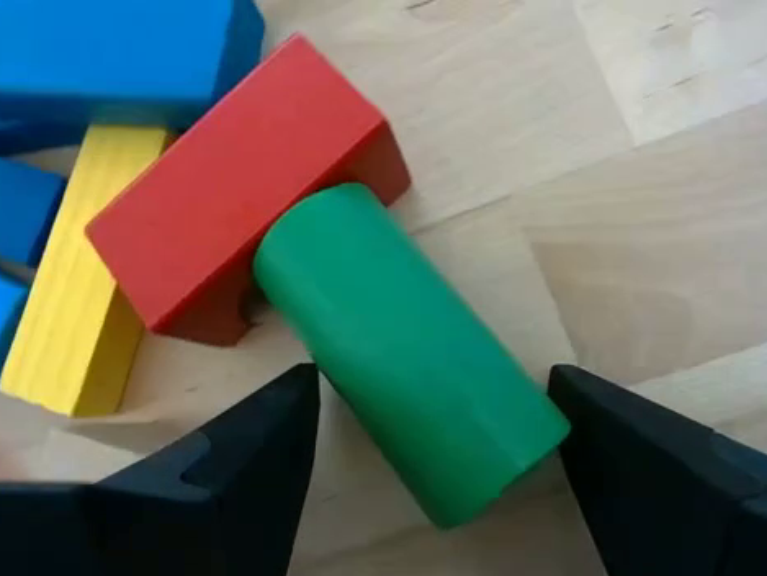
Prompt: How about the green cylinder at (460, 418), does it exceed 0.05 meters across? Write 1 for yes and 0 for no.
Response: 0

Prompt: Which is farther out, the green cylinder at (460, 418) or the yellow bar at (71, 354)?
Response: yellow bar

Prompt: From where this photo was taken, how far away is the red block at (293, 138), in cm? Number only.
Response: 9.8

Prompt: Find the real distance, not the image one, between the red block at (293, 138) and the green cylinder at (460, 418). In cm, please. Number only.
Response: 5.8

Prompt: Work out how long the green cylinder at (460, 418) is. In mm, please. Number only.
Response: 59

